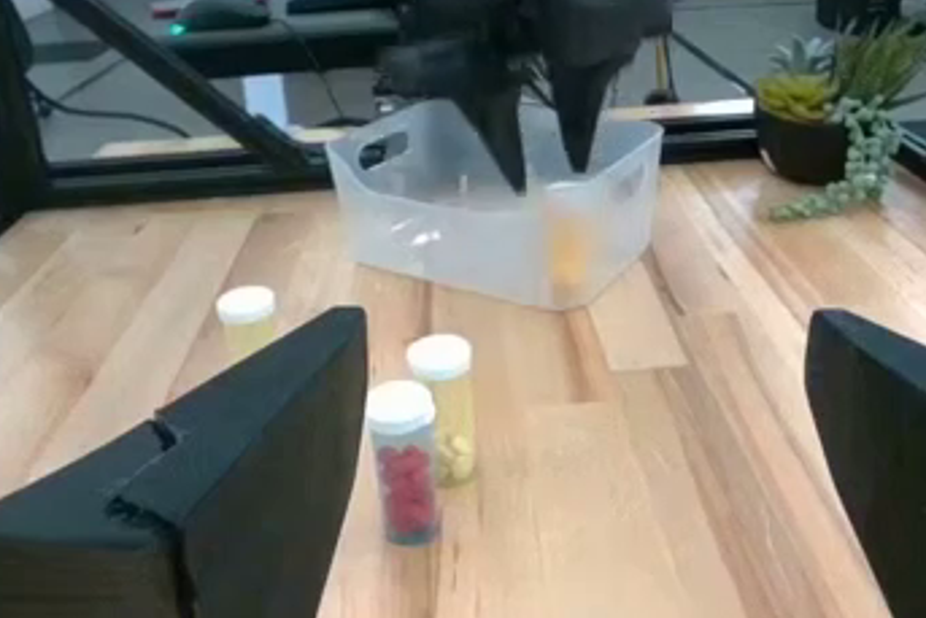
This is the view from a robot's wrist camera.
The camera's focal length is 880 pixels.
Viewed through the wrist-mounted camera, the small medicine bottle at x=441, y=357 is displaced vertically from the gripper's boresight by 14.0 cm down.
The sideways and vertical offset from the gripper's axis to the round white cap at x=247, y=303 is 13.9 cm to the left and 14.2 cm down.
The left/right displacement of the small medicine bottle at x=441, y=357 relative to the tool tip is 4.2 cm to the left.
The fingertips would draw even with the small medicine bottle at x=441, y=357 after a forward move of 22.8 cm.
